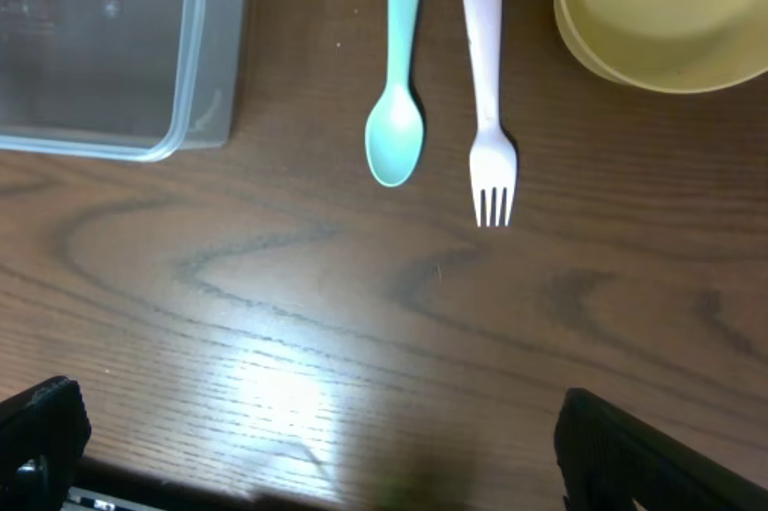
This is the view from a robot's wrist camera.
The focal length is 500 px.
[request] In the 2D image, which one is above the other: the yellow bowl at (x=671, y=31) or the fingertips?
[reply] the yellow bowl at (x=671, y=31)
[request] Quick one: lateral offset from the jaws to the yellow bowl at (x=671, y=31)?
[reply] right: 7.5in
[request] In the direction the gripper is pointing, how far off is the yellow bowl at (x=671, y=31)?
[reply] 8.4in
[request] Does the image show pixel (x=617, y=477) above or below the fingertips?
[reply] below
